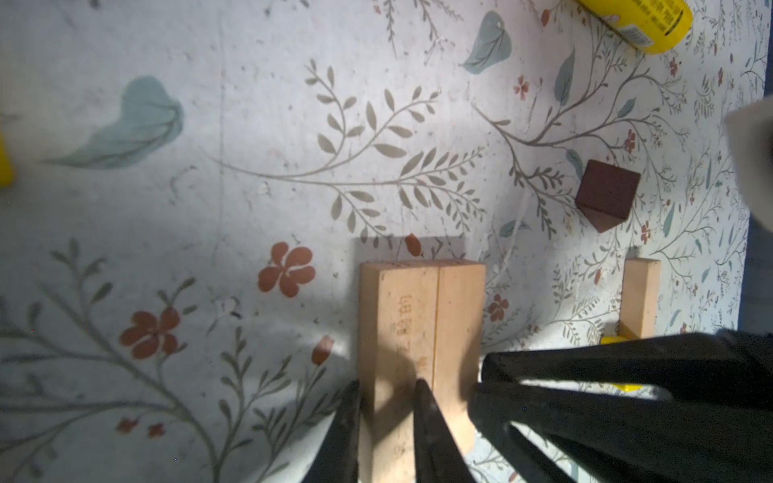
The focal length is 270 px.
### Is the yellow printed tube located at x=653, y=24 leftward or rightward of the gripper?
Right

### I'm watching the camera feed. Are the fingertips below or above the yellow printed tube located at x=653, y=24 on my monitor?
Below

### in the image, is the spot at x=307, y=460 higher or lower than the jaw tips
Lower

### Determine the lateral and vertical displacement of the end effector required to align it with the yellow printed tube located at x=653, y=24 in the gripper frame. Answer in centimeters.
15.4 cm right, then 12.2 cm up

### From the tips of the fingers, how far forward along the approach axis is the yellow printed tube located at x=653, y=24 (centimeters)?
12.6 cm

